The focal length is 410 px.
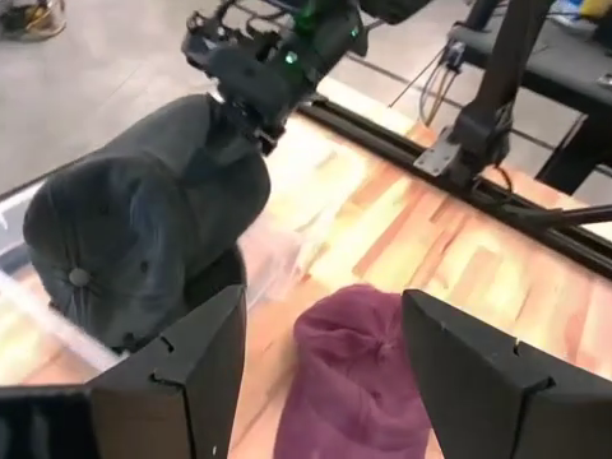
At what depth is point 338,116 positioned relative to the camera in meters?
0.905

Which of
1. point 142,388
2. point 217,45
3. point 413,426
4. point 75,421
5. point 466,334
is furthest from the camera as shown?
point 413,426

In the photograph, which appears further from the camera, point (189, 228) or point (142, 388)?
point (189, 228)

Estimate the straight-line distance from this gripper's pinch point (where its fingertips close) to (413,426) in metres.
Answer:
0.407

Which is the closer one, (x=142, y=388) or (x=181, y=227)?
(x=142, y=388)

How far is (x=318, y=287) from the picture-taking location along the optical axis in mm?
604

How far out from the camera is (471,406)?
0.075m

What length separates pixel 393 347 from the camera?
1.629 feet

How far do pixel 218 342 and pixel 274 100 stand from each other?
10.33 inches

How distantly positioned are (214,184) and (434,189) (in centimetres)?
58.8

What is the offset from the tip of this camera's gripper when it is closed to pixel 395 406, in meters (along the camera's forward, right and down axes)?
(0.353, 0.094, 0.178)

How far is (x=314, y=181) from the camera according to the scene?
76.6 centimetres

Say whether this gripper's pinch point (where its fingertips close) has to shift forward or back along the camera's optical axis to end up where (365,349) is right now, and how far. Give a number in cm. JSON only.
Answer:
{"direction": "forward", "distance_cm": 38.2}

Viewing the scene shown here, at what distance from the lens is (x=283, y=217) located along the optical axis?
26.91 inches

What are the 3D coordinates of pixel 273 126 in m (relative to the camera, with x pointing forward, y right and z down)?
(0.322, -0.026, -0.080)

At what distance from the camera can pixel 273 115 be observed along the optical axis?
1.031 feet

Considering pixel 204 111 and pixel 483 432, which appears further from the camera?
pixel 204 111

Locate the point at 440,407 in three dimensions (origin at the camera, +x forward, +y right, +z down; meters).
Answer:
(0.086, 0.028, 0.037)

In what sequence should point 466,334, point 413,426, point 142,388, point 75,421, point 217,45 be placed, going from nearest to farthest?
1. point 75,421
2. point 142,388
3. point 466,334
4. point 217,45
5. point 413,426

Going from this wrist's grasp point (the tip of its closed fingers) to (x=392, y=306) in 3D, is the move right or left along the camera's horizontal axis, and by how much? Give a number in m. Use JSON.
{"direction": "right", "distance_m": 0.104}

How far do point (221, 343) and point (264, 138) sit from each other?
0.270m

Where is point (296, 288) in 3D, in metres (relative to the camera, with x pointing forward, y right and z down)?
(0.592, -0.014, 0.085)

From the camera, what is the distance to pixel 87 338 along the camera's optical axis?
0.358m

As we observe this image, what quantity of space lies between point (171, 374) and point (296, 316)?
1.674ft

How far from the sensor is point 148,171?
30.4cm

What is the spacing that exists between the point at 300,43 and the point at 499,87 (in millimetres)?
422

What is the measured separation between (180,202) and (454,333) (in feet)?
0.891
